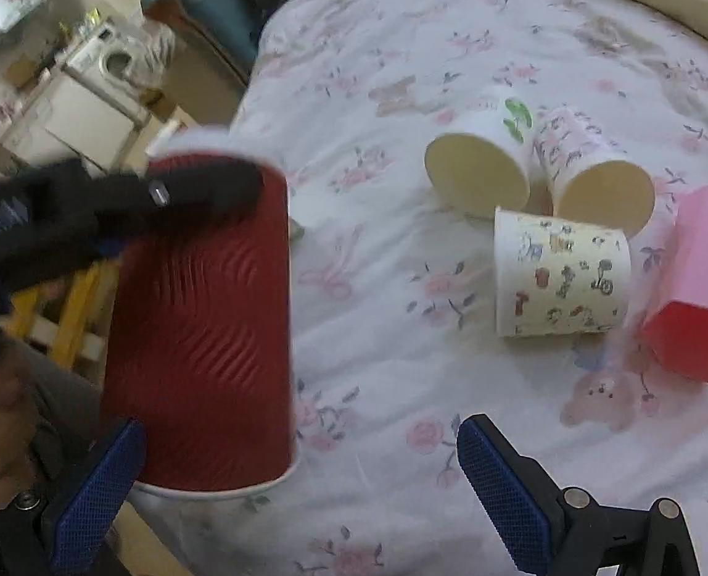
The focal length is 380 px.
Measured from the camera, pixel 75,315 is 120.9 cm away.
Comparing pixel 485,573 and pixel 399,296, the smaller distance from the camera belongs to pixel 485,573.
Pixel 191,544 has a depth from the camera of 21.0 cm.
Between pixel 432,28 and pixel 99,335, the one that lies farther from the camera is pixel 99,335.
